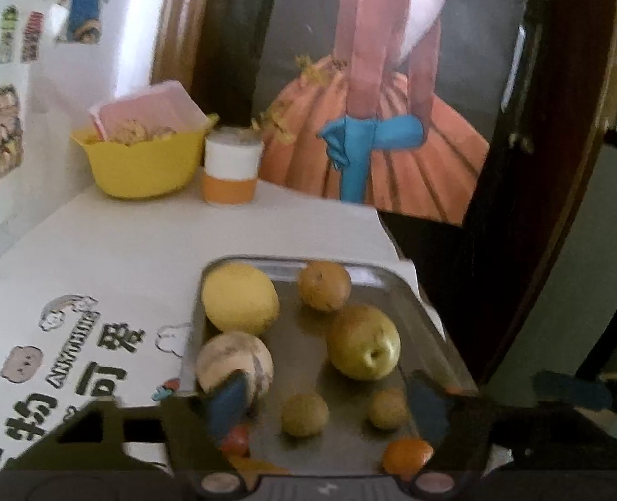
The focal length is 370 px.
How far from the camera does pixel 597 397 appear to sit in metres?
0.149

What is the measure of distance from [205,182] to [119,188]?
12.4cm

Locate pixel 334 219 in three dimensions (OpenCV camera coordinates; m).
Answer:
(0.039, -0.046, 0.543)

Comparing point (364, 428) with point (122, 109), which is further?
point (122, 109)

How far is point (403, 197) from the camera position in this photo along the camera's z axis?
905mm

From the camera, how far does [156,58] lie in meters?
0.525

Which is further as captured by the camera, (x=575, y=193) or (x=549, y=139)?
(x=549, y=139)

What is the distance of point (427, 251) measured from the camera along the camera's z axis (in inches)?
38.67

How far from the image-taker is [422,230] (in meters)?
0.952

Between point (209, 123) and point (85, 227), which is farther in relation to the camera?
point (209, 123)

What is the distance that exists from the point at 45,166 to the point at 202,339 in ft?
1.147

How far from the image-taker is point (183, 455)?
6.5cm

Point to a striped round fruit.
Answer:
(233, 365)

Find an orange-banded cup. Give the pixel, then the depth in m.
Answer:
[229, 171], 0.484 m

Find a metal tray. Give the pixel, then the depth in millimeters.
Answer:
[422,349], 293 millimeters

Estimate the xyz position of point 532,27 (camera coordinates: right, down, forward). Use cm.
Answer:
(56.8, -60.8, 69.3)

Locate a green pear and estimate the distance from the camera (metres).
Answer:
[363,342], 0.228 metres

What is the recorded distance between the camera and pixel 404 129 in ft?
2.707

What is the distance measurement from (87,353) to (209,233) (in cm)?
23.2

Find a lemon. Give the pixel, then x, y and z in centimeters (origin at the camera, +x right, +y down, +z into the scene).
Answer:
[240, 299], at (-4.9, 3.5, 25.8)

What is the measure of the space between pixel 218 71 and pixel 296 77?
0.586 ft

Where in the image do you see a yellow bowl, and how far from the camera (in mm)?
(143, 168), 438 mm

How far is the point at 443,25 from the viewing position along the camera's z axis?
704 millimetres
